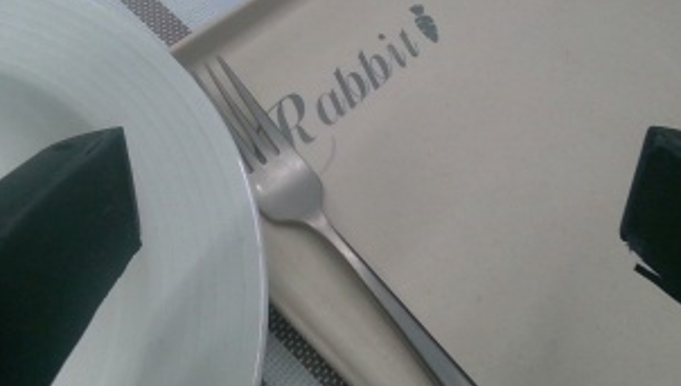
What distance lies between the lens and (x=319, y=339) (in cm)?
15.5

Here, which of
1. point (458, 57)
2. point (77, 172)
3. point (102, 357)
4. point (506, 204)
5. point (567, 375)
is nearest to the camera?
point (77, 172)

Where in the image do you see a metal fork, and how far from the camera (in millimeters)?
(294, 190), 171 millimeters

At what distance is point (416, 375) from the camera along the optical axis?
6.02 inches

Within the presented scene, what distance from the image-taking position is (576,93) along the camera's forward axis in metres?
0.203

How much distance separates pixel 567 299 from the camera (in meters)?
0.169

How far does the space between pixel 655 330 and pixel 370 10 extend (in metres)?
0.163

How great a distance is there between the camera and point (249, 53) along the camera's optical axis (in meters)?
0.192

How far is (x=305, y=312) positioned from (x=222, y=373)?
0.042 metres

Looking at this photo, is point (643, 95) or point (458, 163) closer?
point (458, 163)

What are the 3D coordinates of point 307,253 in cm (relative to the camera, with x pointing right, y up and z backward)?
(-1.1, -2.0, -16.4)

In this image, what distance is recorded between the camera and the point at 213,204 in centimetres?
13.5

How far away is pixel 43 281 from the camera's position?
0.065 m

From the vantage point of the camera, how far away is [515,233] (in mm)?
175

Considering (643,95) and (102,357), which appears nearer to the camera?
(102,357)

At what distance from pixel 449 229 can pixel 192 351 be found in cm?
9.5

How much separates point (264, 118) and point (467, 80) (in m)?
0.084

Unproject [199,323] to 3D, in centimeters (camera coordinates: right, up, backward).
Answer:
(-3.6, -3.3, -12.5)
